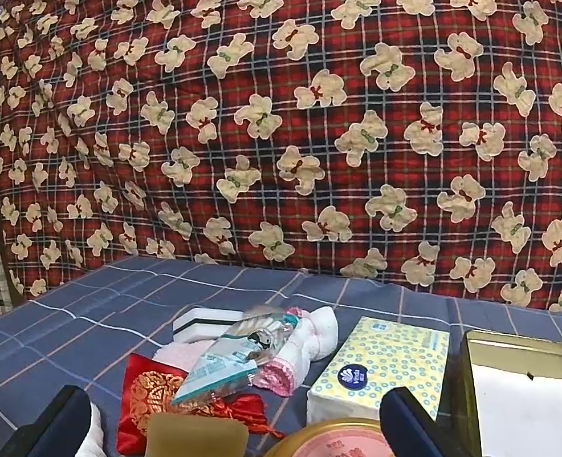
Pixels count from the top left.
**Which of these two is further from the camera: the spot at pixel x=467, y=144, the spot at pixel x=65, y=158?**
The spot at pixel x=65, y=158

**Tell me which of the spot at pixel x=47, y=344 and the spot at pixel x=369, y=21 sits nearer to the lens.**
The spot at pixel x=47, y=344

**Compute the depth of the spot at pixel x=393, y=25 in camera coordinates. Use centimetres.**
43.0 cm

**So how far away from us is the spot at pixel x=269, y=171 in this picture? Use centimetres.**
54.2 cm

**Judging from the image, how far is the spot at pixel x=369, y=21 from the spot at pixel x=55, y=125? Use centimetres.**
71.5 cm

**Measure how far the spot at pixel x=393, y=25 and the spot at pixel x=467, y=144 are from each other. Use centimetres.**
19.7 cm

